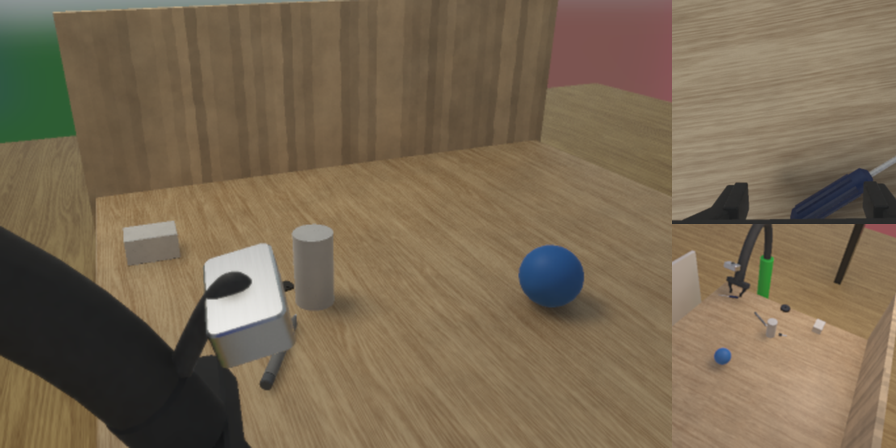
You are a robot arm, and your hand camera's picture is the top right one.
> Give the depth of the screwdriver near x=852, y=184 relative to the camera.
About 154 mm.
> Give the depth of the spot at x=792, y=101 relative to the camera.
About 181 mm.
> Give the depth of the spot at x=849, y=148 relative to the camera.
About 170 mm.
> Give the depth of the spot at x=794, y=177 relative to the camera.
About 171 mm.
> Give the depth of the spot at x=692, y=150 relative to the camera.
About 185 mm.
